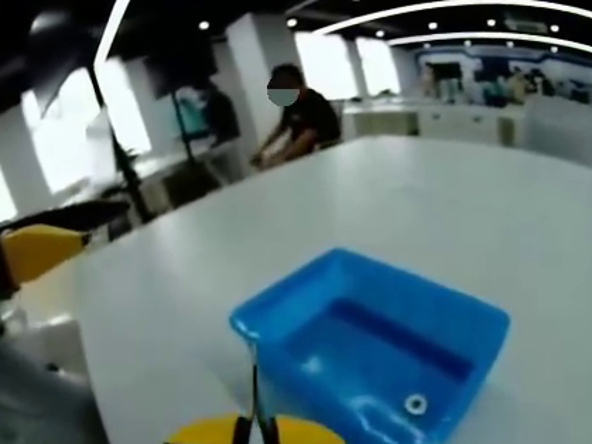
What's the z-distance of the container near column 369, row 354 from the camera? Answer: about 21.3 cm
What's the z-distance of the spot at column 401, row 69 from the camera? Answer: about 562.1 cm
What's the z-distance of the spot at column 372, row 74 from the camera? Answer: about 546.9 cm
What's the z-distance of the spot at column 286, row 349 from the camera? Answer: about 23.3 cm
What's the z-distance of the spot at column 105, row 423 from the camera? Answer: about 17.0 cm
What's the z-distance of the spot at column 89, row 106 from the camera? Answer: about 296.7 cm
